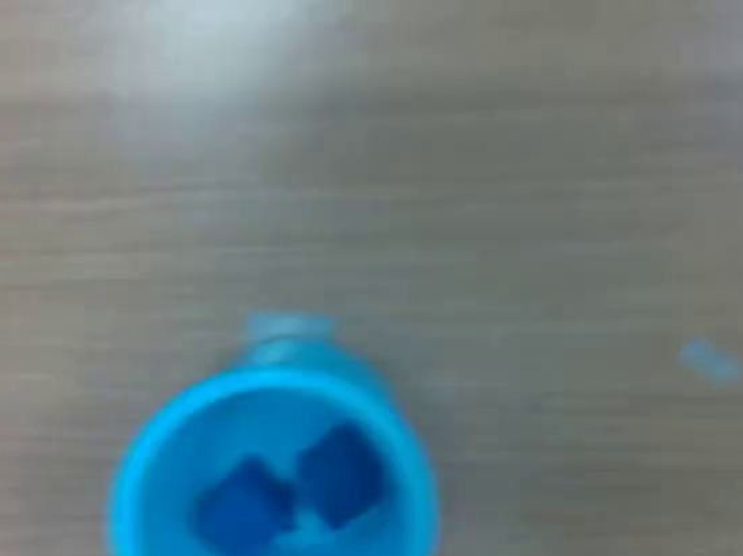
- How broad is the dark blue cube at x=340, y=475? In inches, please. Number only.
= 1.2
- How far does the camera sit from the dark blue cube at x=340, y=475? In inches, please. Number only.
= 12.0
